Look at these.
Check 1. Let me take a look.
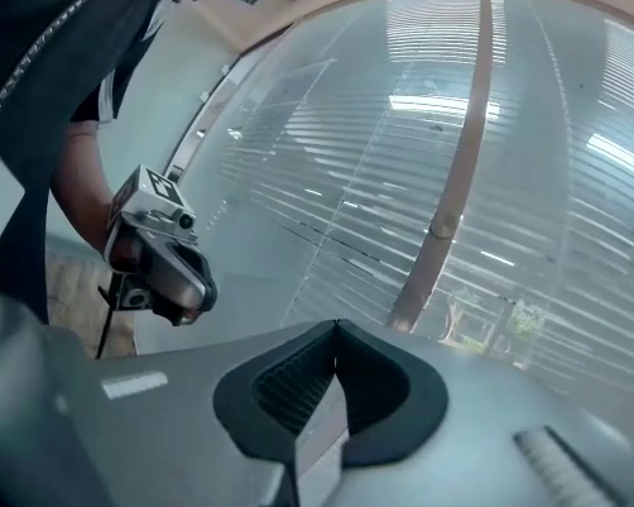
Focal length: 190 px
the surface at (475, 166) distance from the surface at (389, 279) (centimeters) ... 21
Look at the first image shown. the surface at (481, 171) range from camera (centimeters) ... 19
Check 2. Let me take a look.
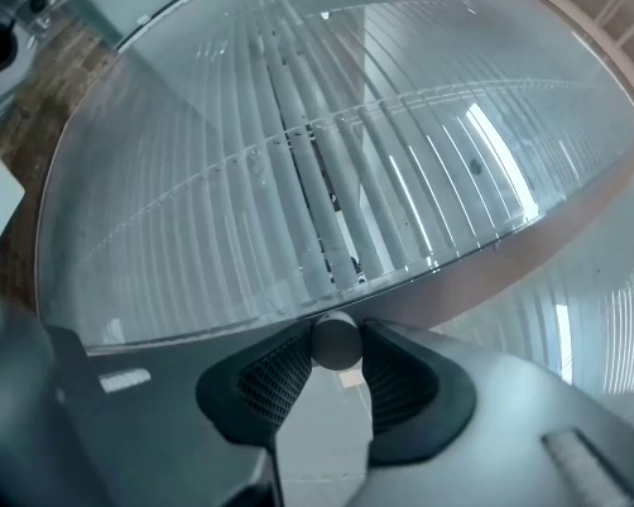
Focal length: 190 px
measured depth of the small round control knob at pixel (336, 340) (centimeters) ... 11
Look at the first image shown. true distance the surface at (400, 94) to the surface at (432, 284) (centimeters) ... 39
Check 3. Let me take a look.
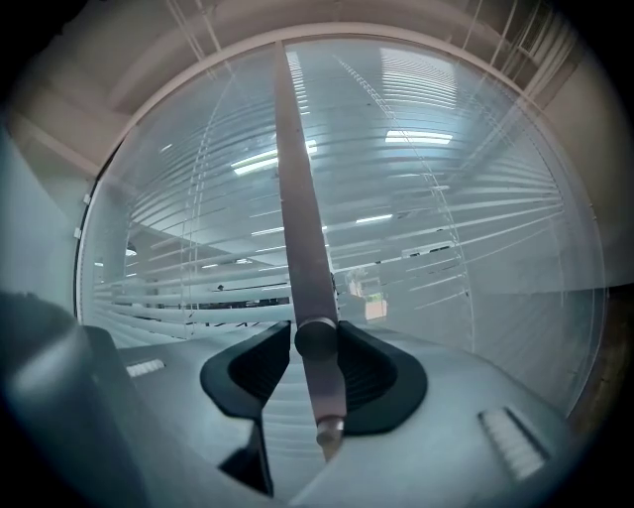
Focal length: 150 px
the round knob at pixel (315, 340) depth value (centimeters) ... 9
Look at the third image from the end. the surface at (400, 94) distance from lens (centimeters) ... 29
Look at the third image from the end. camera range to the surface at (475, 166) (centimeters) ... 19
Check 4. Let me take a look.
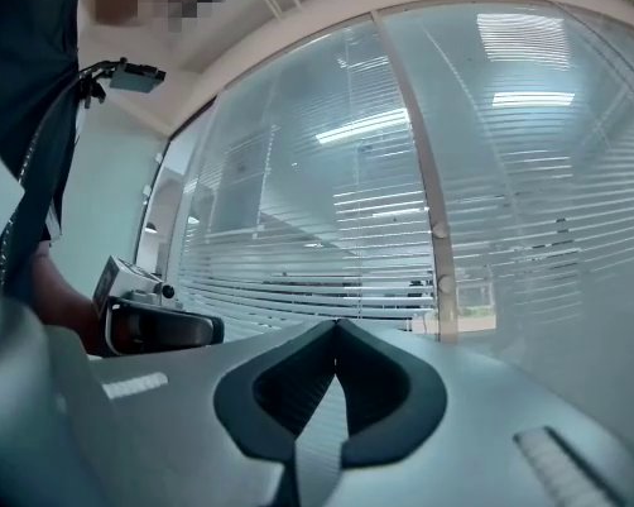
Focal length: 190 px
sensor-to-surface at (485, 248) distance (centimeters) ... 32
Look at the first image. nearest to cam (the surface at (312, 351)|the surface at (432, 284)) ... surface at (312, 351)
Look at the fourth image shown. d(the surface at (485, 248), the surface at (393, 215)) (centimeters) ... 23
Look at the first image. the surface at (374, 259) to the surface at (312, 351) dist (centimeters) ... 21
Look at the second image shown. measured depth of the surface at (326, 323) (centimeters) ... 10
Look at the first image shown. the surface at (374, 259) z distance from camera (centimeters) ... 28
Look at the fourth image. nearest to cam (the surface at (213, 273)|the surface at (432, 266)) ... surface at (432, 266)
